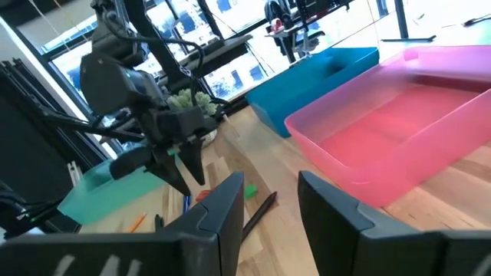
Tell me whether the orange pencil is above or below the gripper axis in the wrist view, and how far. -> 25.1 cm down
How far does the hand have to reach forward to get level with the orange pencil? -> Roughly 28.9 cm
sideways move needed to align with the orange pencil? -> 21.9 cm to the left
